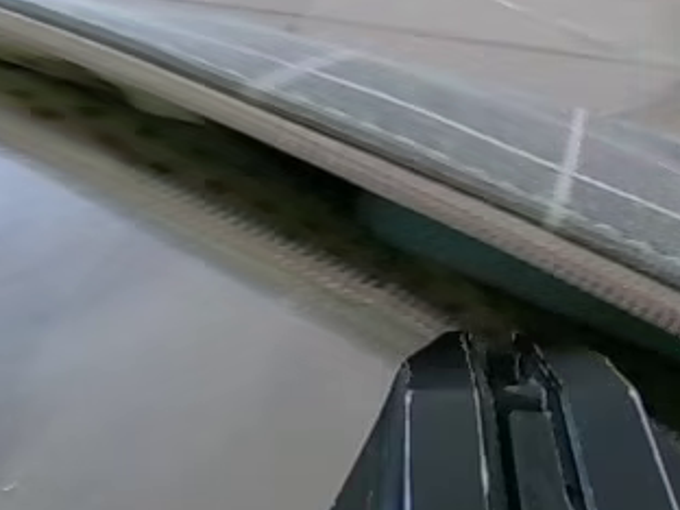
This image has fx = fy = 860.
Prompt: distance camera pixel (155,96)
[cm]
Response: 9.6 cm

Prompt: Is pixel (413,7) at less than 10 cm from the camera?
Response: nope

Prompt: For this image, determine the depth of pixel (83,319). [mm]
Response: 269 mm

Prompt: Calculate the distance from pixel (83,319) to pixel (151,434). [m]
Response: 0.055 m

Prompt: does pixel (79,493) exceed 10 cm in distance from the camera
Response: yep

